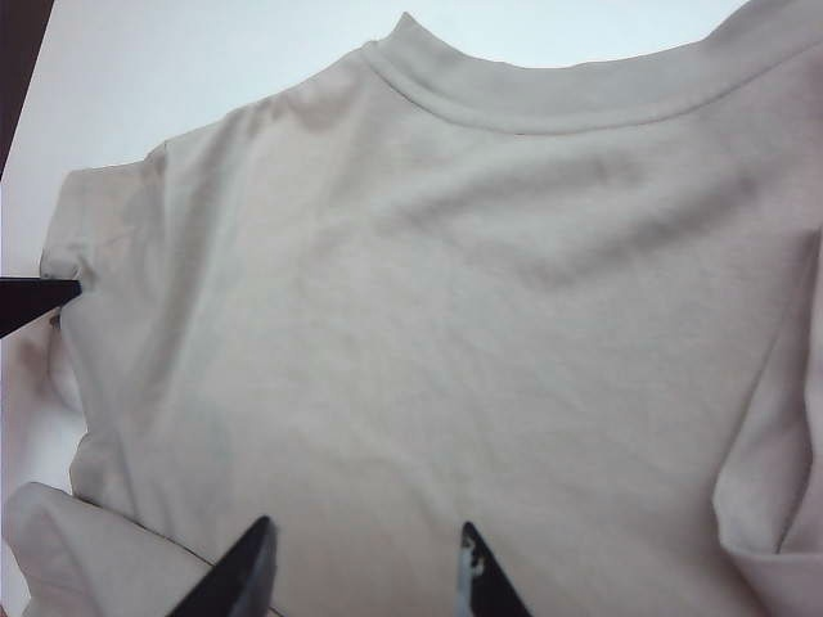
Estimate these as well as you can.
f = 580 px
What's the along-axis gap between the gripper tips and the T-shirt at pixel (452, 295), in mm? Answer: 145
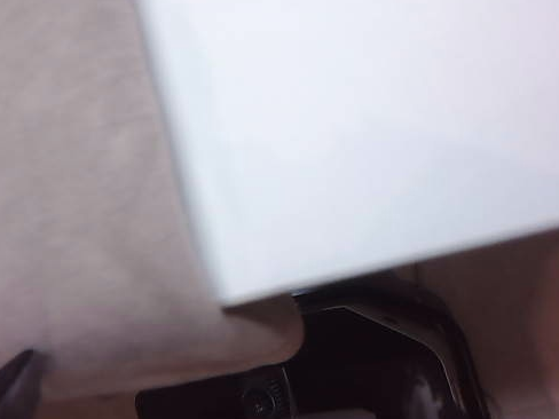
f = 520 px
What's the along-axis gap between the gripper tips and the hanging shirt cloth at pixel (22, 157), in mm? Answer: 26
